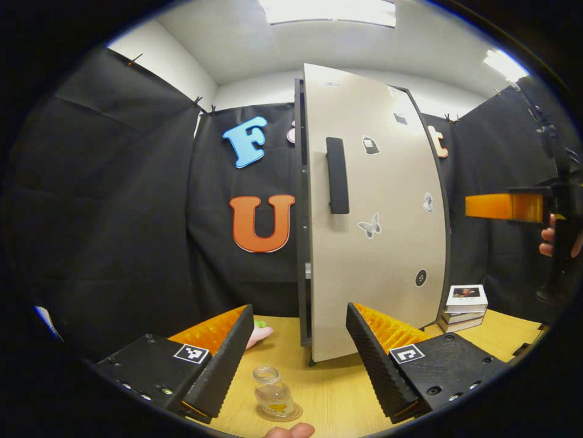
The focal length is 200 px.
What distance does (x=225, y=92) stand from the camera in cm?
150.5

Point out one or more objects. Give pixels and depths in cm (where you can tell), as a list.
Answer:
- small clear bottle (272,392)
- pale cabinet door (374,219): 33.8 cm
- wooden desk (331,389)

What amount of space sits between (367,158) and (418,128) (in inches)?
9.86

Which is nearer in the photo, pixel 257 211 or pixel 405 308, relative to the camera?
pixel 405 308

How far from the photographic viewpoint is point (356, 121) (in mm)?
356

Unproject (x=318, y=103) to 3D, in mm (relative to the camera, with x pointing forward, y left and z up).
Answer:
(346, -53, 282)

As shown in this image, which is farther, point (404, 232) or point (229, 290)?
point (229, 290)

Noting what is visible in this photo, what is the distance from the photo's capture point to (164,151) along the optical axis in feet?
2.358

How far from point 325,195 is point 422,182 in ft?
0.836

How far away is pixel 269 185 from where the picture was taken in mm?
897

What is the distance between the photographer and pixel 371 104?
1.230ft

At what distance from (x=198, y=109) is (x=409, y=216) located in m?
1.205

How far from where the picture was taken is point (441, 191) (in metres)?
0.385

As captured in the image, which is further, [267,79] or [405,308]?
[267,79]

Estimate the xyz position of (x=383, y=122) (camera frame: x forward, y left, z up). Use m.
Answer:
(0.372, -0.214, 0.262)

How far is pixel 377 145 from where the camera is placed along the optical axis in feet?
1.174

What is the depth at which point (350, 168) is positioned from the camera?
1.110 feet

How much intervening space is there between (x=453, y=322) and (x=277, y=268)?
76.2cm
